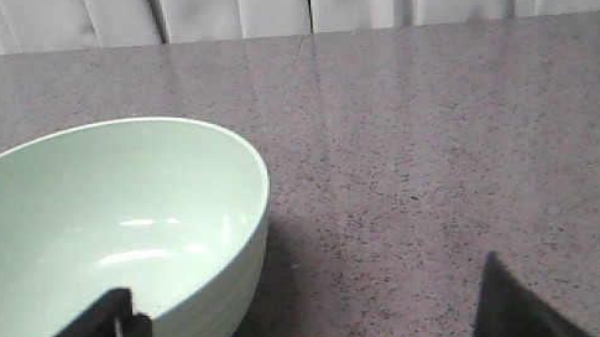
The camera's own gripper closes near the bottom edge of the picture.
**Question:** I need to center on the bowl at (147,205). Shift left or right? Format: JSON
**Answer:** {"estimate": "left"}

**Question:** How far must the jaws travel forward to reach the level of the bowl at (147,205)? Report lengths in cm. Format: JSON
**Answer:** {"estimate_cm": 27.4}

